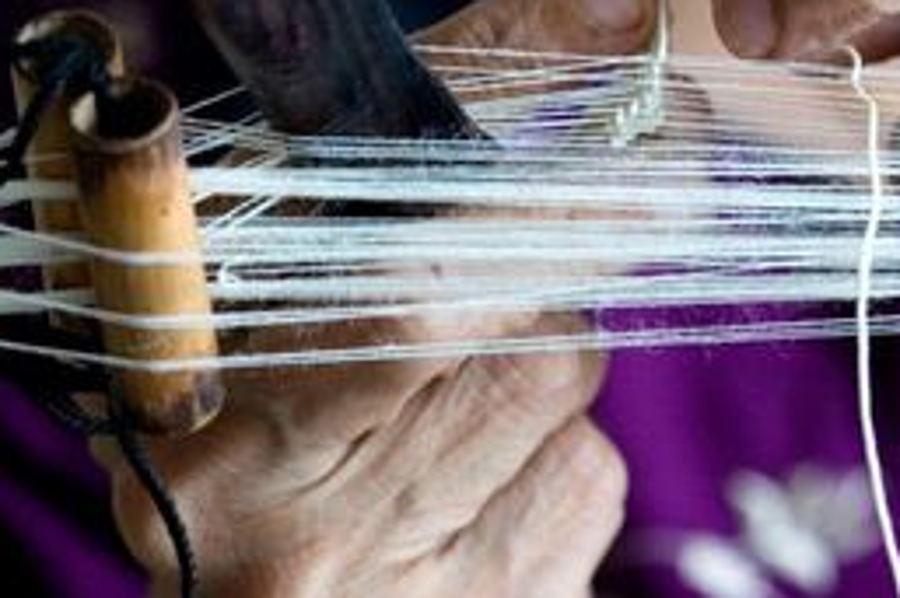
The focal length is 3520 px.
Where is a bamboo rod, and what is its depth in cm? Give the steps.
Location: (145, 222)
Edge pixels: (117, 82), (176, 431)
Size in pixels = √((176 − 117)² + (431 − 82)²) = 354 px
Actual size ≈ 5.2 cm
Depth = focal length × actual size / size in pixels = 3520 × 5.2 / 354 = 51.7 cm
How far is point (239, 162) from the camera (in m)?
0.57
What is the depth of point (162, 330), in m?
0.54
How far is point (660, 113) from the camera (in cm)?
62.9
